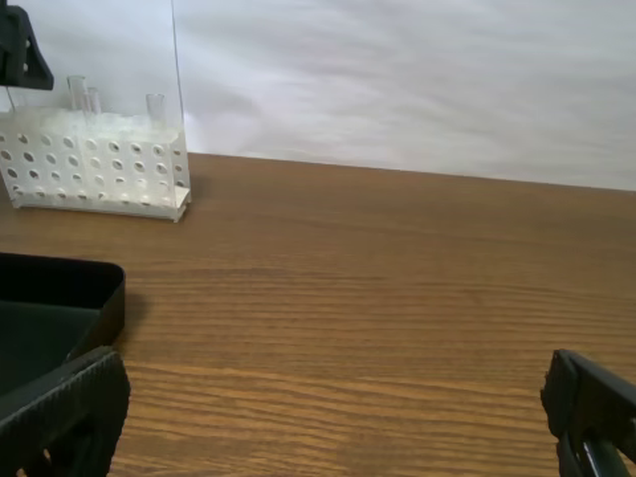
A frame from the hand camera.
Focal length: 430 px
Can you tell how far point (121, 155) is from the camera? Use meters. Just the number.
0.432
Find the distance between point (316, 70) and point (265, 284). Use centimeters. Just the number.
31.1
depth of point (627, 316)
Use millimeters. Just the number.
380
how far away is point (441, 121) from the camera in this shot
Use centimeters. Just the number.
58.4
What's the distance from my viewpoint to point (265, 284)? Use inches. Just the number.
15.3
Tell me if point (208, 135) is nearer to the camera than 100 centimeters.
Yep.
